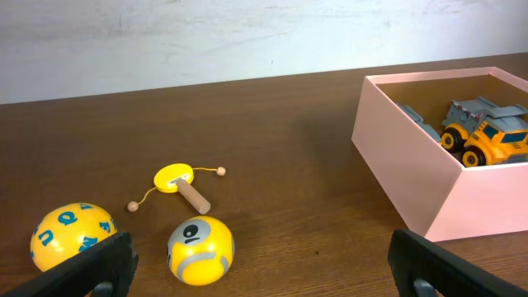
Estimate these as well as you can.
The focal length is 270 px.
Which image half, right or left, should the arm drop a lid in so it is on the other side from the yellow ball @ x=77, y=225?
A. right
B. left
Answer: A.
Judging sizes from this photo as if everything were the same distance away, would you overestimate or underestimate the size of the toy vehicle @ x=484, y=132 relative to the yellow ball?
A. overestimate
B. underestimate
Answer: B.
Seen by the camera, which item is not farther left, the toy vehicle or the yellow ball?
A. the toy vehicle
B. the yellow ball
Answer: A.
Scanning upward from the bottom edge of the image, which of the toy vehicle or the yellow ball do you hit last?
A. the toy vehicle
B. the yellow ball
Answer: A.
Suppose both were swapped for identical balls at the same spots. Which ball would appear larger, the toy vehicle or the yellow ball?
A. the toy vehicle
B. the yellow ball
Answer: B.
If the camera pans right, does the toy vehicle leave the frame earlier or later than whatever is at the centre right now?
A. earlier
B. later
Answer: B.
